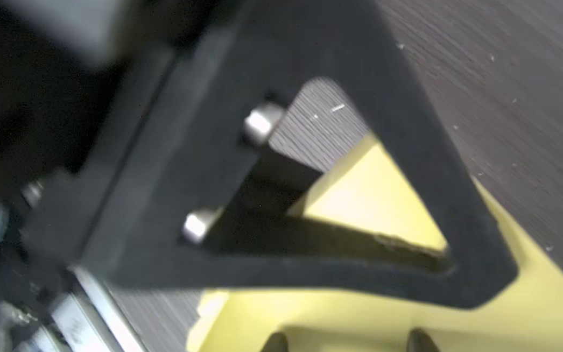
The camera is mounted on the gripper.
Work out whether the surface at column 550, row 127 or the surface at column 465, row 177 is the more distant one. surface at column 550, row 127
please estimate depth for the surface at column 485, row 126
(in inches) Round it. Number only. 8
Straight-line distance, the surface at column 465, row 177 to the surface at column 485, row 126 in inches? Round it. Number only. 7
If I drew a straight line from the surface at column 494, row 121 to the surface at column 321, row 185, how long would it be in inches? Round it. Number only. 7
